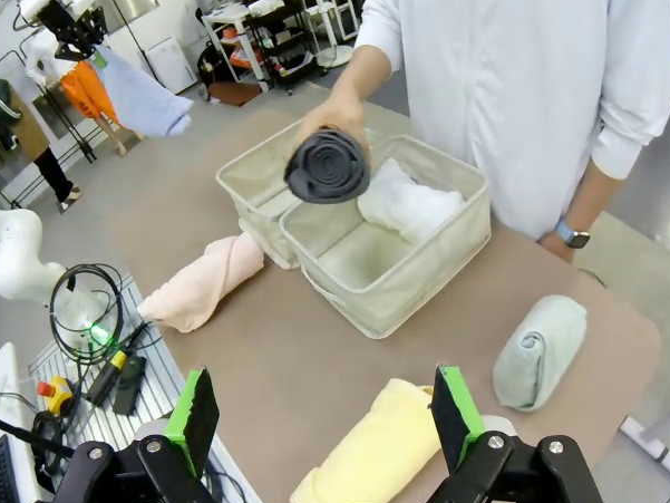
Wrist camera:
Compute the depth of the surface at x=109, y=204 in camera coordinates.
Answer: ~289cm
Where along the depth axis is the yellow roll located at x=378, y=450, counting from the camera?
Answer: ~44cm
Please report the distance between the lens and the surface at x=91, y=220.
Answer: ~284cm
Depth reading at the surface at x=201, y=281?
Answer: ~67cm
